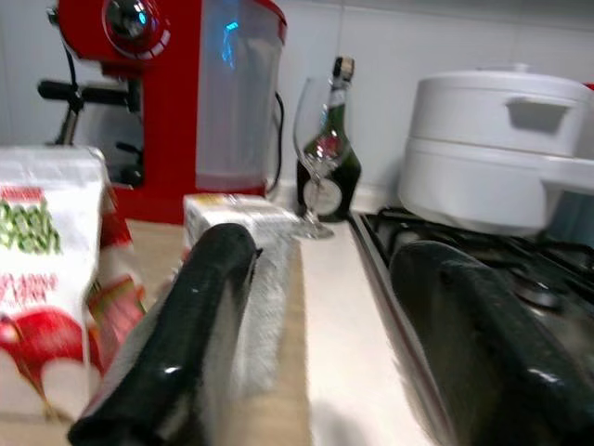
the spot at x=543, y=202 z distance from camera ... 39 centimetres.
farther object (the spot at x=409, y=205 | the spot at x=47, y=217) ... The spot at x=409, y=205.
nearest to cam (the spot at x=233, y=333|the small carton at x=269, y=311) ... The spot at x=233, y=333.
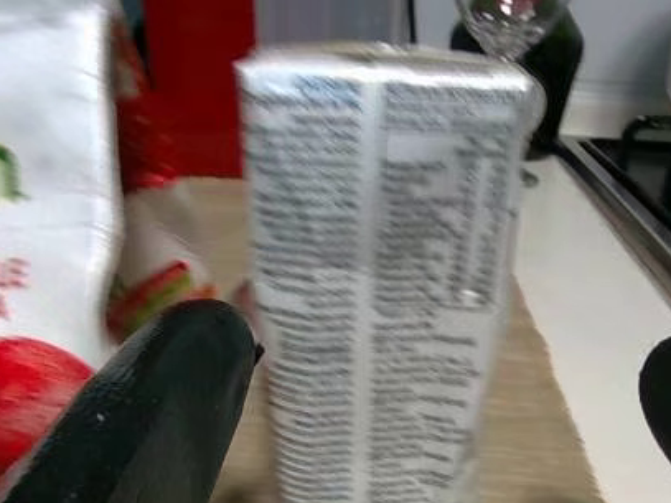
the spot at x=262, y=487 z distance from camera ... 15 centimetres.
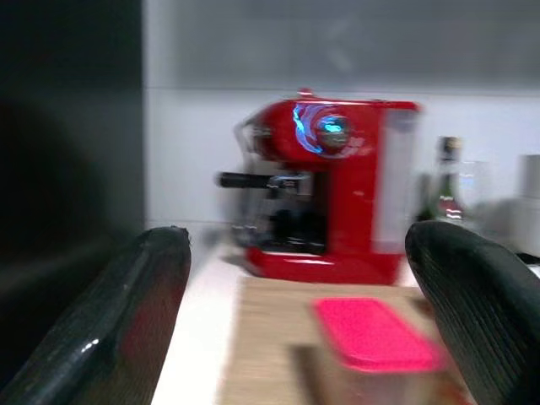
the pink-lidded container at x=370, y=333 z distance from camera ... 22 centimetres.
